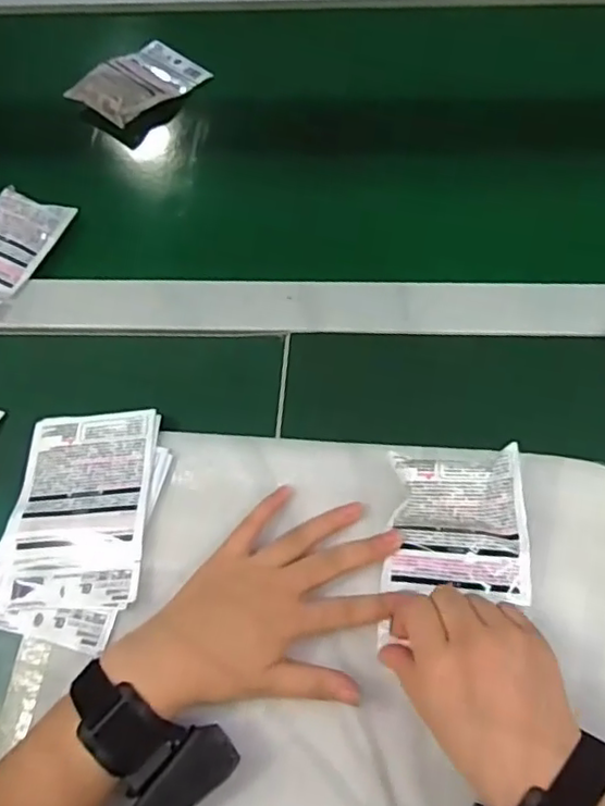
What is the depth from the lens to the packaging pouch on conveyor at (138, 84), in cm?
70.4
